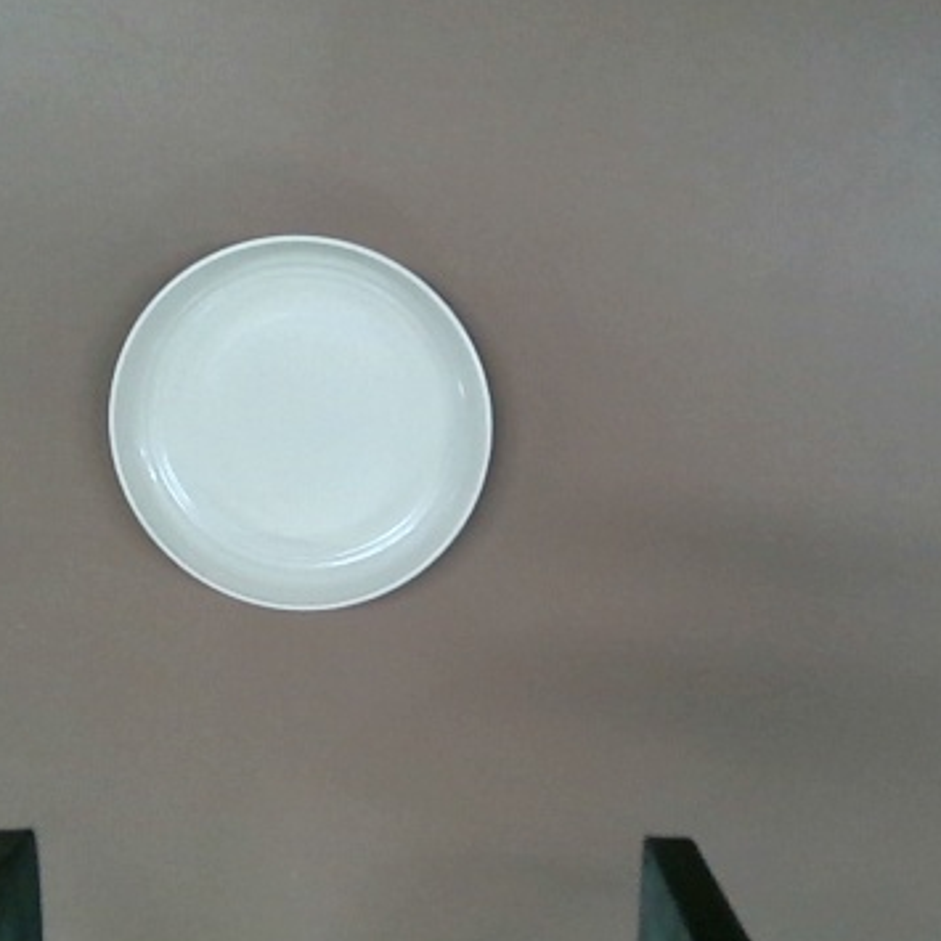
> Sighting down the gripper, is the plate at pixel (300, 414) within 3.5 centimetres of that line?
No
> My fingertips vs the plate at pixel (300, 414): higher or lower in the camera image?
Lower
